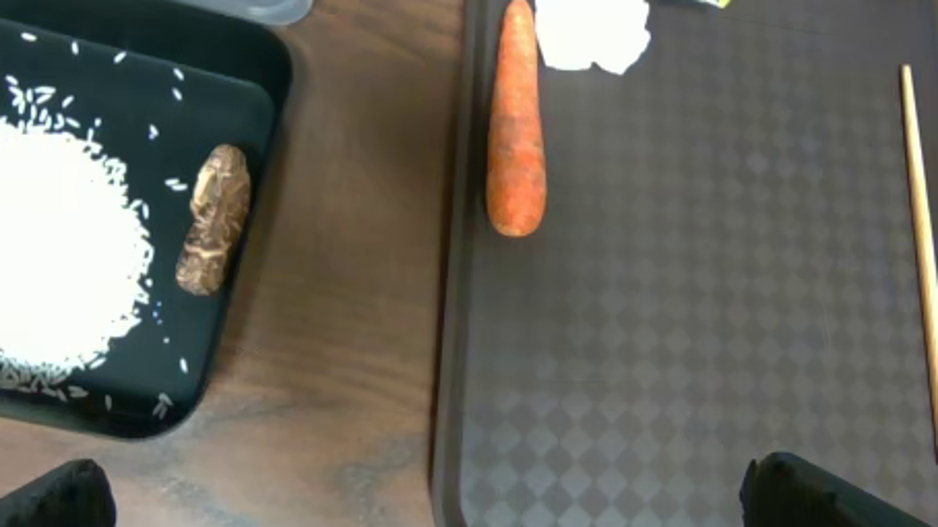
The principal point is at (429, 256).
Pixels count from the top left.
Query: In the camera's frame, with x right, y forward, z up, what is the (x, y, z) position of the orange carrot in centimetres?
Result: [4.0, 31.6, 3.5]
